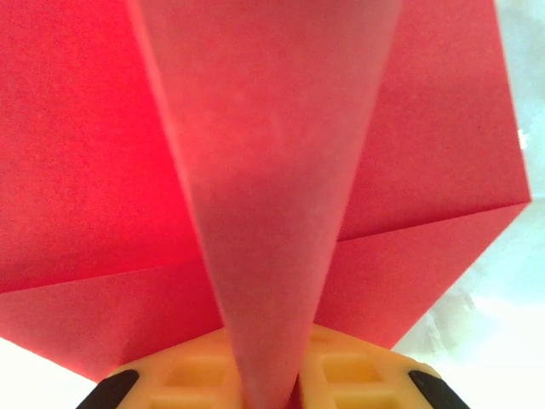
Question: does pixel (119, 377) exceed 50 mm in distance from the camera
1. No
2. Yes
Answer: 2.

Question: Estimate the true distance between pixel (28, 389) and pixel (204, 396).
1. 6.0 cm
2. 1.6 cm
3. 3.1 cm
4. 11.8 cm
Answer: 4.

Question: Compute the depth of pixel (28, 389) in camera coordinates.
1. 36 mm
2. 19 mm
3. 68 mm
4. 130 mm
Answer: 4.

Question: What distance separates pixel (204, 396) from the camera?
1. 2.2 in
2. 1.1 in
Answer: 1.

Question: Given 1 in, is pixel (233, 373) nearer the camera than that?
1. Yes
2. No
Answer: 2.

